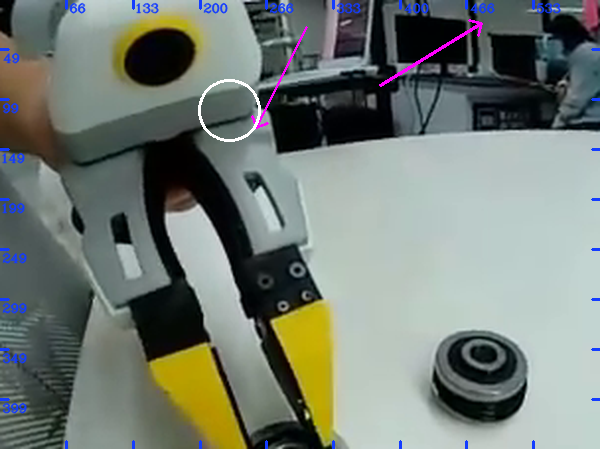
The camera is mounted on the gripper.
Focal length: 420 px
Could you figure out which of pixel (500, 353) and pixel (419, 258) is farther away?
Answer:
pixel (419, 258)
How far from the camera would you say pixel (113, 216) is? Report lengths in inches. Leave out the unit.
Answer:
5
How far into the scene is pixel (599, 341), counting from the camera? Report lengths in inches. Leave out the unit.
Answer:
7
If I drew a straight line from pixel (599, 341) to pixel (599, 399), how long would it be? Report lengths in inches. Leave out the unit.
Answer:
2
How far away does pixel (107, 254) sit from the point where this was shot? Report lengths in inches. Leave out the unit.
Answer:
5
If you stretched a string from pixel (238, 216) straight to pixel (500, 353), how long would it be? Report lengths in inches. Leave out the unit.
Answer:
5
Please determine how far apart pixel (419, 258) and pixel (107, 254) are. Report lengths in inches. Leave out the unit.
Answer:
8
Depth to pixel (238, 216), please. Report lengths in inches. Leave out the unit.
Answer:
6
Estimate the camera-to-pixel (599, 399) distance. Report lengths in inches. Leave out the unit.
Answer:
6
